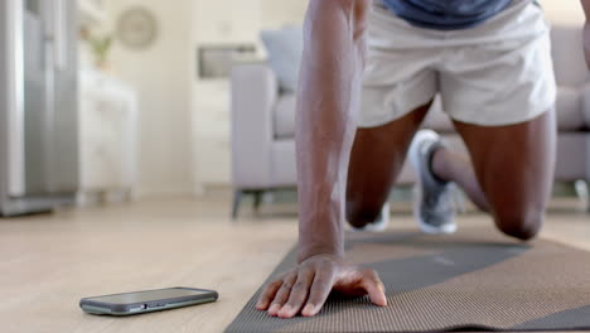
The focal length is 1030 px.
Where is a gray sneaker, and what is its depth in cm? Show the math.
Position in the image: (430, 187)
Edge pixels: (420, 130), (439, 233)
Span in the image = sqrt((439 - 420)^2 + (233 - 130)^2) = 105 px
True span ≈ 26.0 cm
Depth = focal length * true span / span in the image = 1030 * 26.0 / 105 = 255.0 cm
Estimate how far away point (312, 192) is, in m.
1.558
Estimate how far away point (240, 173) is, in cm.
332.1
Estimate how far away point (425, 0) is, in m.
2.038
